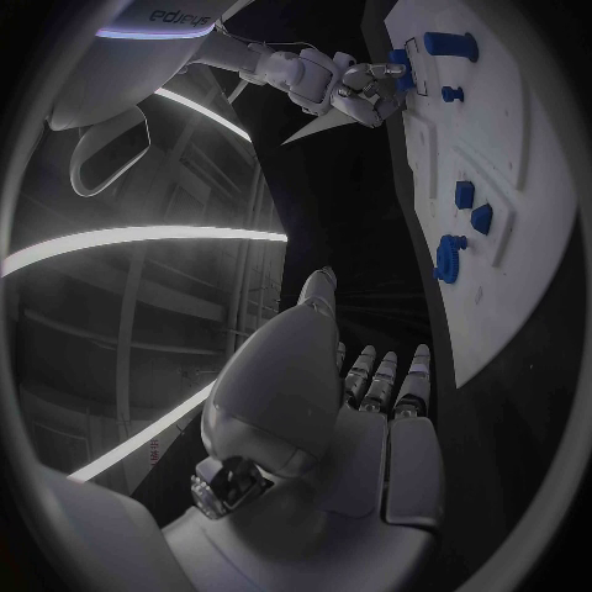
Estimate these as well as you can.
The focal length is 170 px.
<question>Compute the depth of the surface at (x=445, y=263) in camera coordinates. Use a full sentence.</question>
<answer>Along the camera's viewing axis, the surface at (x=445, y=263) is 158 mm out.</answer>
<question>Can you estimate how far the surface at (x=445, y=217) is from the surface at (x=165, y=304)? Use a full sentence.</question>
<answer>The vector from the surface at (x=165, y=304) to the surface at (x=445, y=217) has a length of 2160 mm.</answer>
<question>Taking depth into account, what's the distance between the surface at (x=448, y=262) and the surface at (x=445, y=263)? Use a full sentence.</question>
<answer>Going straight from the surface at (x=448, y=262) to the surface at (x=445, y=263) covers 4 mm.</answer>
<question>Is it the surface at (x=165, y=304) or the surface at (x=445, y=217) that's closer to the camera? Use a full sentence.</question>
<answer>Comparing the surface at (x=165, y=304) with the surface at (x=445, y=217), the nearer to the camera is the surface at (x=445, y=217).</answer>
